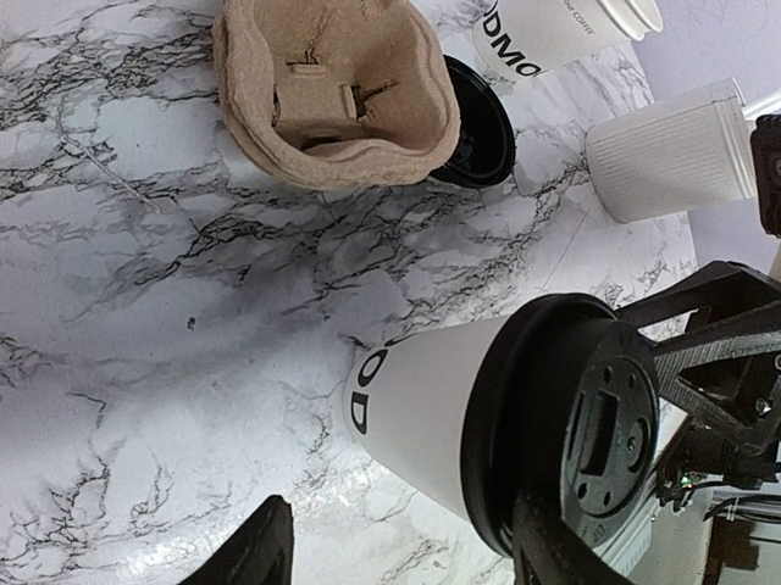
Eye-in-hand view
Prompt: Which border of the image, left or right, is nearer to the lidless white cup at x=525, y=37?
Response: right

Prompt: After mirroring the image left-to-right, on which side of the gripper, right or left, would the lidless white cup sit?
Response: left

